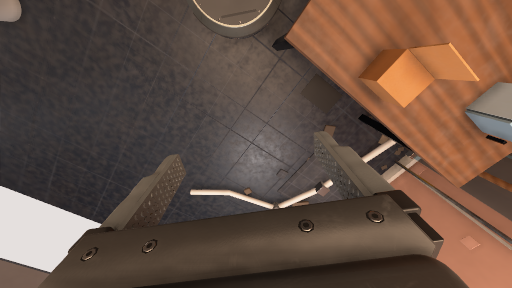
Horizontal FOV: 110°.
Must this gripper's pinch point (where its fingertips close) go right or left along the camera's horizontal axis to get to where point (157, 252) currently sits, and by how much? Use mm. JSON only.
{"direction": "left", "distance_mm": 23}

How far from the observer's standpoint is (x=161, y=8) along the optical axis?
1.150 metres

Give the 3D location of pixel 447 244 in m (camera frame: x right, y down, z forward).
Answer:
(1.234, 0.647, 1.171)

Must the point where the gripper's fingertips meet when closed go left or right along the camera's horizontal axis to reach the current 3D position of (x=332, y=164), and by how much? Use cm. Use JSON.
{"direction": "right", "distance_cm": 5.5}

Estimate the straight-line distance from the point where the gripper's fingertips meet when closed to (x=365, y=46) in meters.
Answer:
0.609

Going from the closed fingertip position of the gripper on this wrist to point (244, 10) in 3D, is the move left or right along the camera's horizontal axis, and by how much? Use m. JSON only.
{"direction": "left", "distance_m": 0.053}

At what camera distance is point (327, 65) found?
1.888ft

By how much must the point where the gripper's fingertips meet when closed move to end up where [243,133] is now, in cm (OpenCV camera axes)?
(-9.8, -9.7, 138.5)

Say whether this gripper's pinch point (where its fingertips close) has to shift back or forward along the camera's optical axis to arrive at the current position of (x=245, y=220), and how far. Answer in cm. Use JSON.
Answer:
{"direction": "back", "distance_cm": 9.1}

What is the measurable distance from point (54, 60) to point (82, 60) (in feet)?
0.630

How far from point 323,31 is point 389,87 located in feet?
0.813

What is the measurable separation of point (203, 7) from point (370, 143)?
5.266 feet

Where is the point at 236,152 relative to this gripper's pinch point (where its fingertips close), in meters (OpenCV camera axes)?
(-0.166, 0.068, 1.464)

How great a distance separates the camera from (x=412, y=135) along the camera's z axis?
68.9cm

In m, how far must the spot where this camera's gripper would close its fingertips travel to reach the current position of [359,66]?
0.600

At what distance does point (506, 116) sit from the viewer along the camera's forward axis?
543mm

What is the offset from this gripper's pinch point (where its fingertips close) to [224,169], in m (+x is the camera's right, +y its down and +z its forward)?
(-0.286, 0.230, 1.541)

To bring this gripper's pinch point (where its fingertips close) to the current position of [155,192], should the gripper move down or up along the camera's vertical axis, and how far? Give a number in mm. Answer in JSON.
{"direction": "down", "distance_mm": 22}

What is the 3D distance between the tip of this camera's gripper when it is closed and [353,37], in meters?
0.590

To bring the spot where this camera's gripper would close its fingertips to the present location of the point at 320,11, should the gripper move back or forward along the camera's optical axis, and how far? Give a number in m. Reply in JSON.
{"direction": "forward", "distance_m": 0.361}
